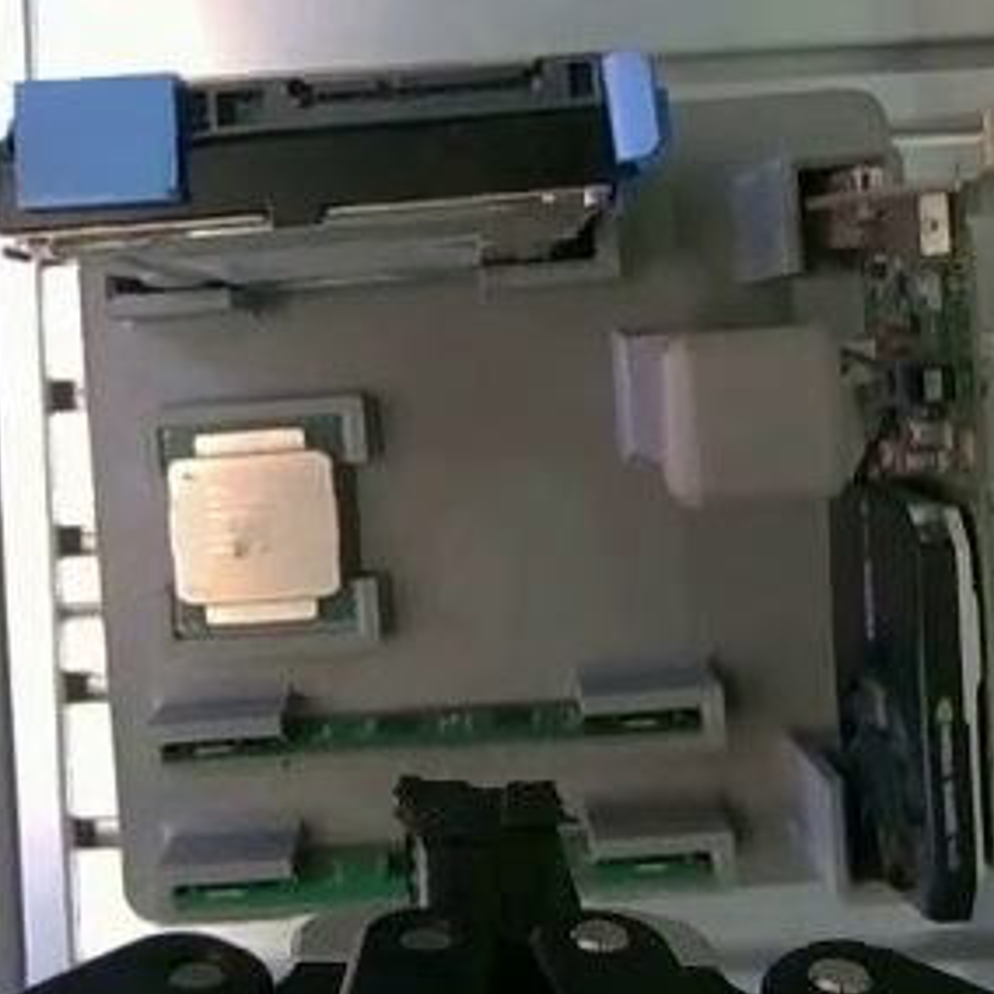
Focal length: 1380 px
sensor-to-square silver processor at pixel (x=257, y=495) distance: 35.4 centimetres
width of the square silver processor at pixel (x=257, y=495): 4.3 centimetres
